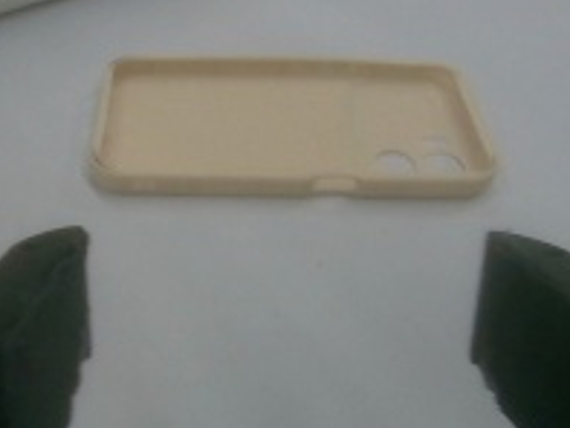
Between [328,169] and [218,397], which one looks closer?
[218,397]

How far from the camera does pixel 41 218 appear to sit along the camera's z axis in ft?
0.77

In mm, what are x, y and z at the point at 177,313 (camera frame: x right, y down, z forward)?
(-37, 35, 214)

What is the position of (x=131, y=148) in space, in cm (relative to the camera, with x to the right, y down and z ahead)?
(-6.6, -2.8, 26.3)

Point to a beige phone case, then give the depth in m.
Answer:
(287, 143), 0.276 m

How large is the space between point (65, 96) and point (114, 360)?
0.14 meters

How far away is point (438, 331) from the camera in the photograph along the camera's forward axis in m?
0.22

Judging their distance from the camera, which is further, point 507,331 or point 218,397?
point 218,397

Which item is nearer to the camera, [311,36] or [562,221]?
[562,221]

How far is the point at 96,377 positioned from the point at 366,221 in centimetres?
11.9

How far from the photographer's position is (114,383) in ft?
0.64

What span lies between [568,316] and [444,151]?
0.21 metres

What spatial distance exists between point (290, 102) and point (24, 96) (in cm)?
12.2

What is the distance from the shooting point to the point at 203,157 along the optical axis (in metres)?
0.26

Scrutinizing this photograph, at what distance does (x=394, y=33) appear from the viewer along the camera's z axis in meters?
0.34

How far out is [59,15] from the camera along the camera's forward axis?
323mm

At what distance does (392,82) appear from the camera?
1.025 ft

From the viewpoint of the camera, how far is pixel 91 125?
10.69 inches
